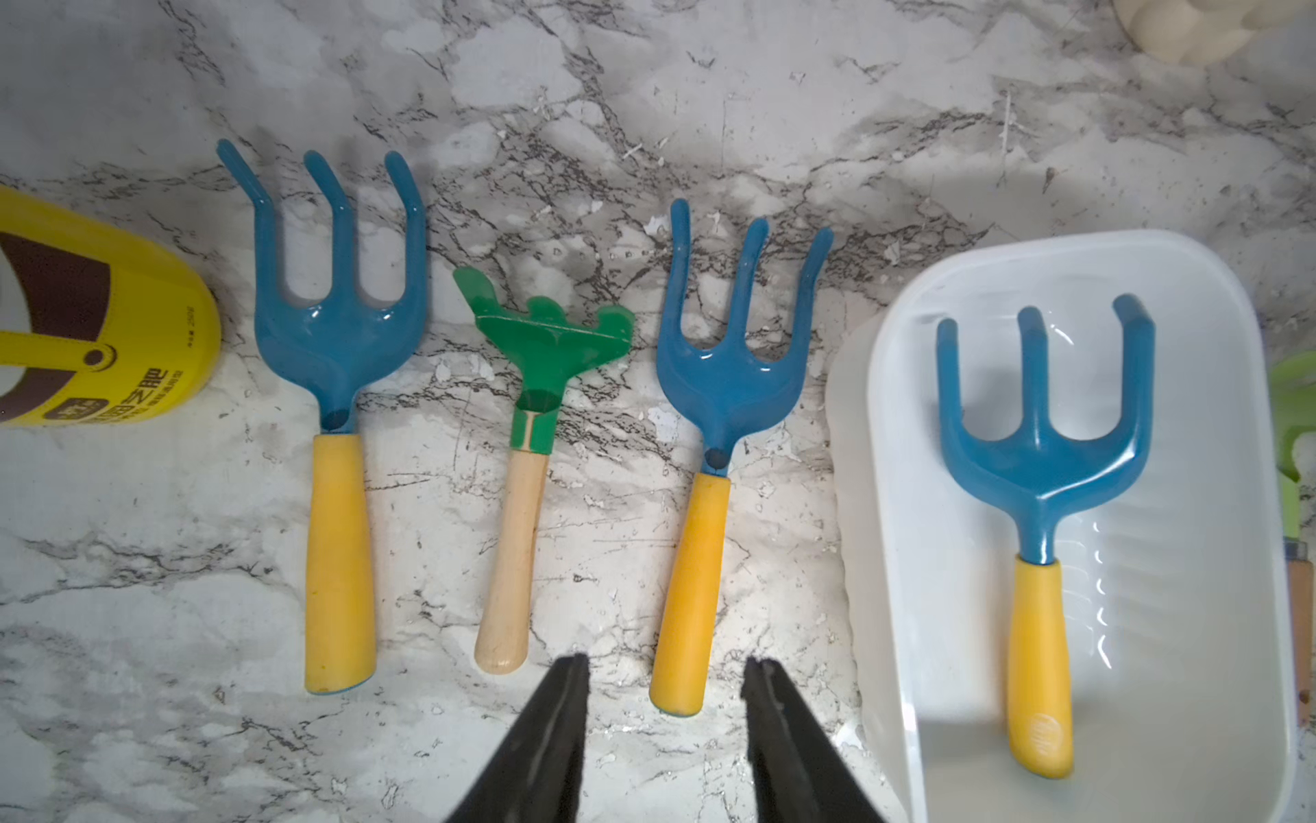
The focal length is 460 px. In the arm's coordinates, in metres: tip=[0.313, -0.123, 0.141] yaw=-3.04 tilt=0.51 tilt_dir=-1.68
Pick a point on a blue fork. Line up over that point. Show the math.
Blue fork: at (733, 392)
Spot straight below the gripper: (631, 535)
Error right in the image ≈ 0.048 m
Error up in the image ≈ 0.064 m
Image right, in the arm's axes = (cos(yaw), sin(yaw)) = (cos(-3.04), sin(-3.04)) = (-0.995, -0.101)
Image up, in the arm's axes = (-sin(yaw), cos(yaw)) = (0.101, -0.995)
Move = error right × image right + error up × image up = 0.048 × (-0.995, -0.101) + 0.064 × (0.101, -0.995) = (-0.041, -0.069) m
Target = tip + move = (0.313, -0.123) + (-0.041, -0.069) = (0.272, -0.192) m
Length of the move = √((-0.041)² + (-0.069)²) = 0.080 m
Lined up before moving (within 0.02 m)? 0.080 ≥ 0.02, so no
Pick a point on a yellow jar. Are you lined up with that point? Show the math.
Yellow jar: at (139, 344)
Spot straight below the gripper: (631, 535)
Error right in the image ≈ -0.180 m
Error up in the image ≈ 0.078 m
Image right, in the arm's axes = (cos(yaw), sin(yaw)) = (cos(-3.04), sin(-3.04)) = (-0.995, -0.101)
Image up, in the arm's axes = (-sin(yaw), cos(yaw)) = (0.101, -0.995)
Move = error right × image right + error up × image up = -0.180 × (-0.995, -0.101) + 0.078 × (0.101, -0.995) = (0.187, -0.059) m
Target = tip + move = (0.313, -0.123) + (0.187, -0.059) = (0.500, -0.182) m
Length of the move = √(0.187² + (-0.059)²) = 0.196 m
Lined up (within 0.02 m)? 0.196 ≥ 0.02, so no
